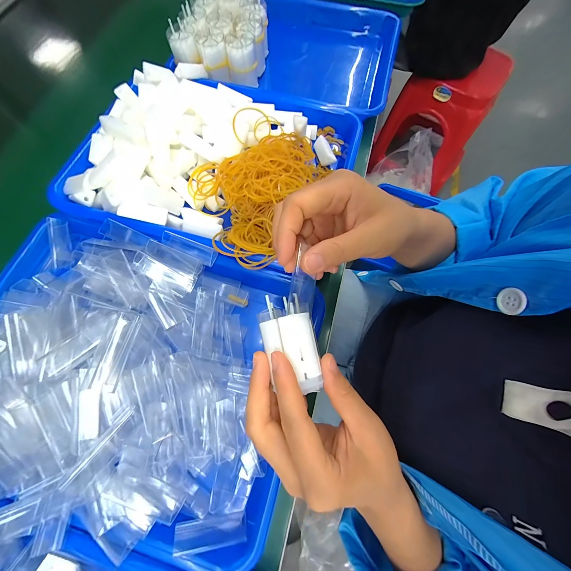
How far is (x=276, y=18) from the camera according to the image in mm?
439

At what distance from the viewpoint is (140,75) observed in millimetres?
310

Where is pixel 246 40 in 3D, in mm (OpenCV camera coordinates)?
(-53, -329, 333)

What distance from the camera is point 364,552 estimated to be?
22.3cm

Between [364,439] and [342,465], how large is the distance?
0.079 ft

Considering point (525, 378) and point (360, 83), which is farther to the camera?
point (360, 83)

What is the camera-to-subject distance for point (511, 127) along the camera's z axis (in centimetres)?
115.3

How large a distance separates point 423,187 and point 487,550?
1.220 meters

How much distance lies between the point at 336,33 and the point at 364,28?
4.8cm

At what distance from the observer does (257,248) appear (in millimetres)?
256

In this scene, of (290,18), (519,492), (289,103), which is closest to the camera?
(519,492)

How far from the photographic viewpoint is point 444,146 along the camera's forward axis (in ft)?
3.327

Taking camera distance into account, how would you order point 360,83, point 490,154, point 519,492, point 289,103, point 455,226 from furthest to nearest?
point 490,154 → point 360,83 → point 289,103 → point 455,226 → point 519,492

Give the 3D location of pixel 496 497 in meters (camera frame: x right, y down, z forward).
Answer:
(0.131, 0.132, 0.154)

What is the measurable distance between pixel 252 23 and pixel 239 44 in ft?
0.164

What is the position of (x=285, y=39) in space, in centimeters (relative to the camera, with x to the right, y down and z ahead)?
(-0.1, -44.9, 45.2)

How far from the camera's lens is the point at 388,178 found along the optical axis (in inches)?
44.43

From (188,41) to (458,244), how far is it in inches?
17.04

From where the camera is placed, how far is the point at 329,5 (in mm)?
439

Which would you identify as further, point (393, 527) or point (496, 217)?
point (496, 217)

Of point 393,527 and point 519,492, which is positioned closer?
point 519,492

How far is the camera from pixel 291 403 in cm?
15.1

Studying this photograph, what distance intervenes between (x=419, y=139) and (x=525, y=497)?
911 millimetres
